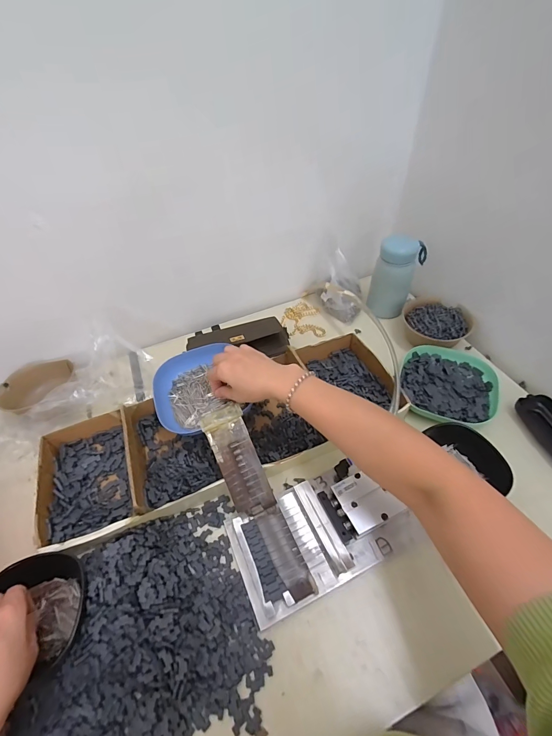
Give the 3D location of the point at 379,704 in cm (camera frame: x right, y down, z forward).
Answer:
(9.8, 31.9, 31.5)

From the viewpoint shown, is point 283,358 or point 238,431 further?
point 283,358

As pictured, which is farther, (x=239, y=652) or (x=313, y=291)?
(x=313, y=291)

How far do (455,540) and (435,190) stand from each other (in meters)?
0.523

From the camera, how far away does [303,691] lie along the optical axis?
1.057ft

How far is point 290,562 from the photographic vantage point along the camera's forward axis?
1.230 feet

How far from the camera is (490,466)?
1.378 feet

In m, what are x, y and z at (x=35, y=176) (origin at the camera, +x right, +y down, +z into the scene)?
(-0.495, -0.396, 0.687)

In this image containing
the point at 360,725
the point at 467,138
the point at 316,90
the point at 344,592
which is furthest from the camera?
the point at 316,90

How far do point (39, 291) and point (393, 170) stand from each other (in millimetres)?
748

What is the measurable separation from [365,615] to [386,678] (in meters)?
0.051

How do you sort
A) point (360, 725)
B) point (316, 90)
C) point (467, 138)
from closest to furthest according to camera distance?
point (360, 725) → point (467, 138) → point (316, 90)

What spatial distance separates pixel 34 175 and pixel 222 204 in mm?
387

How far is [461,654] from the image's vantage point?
1.075 feet

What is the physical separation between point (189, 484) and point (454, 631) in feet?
1.088

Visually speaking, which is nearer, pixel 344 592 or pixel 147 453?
pixel 344 592

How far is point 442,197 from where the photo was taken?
0.534m

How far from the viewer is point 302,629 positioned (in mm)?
351

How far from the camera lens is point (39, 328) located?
700 mm

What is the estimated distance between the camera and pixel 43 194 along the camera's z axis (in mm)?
702

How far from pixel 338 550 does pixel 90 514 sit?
0.311m

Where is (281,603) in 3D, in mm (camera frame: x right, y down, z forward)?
(6, 250, 354)

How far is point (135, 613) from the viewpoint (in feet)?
1.118
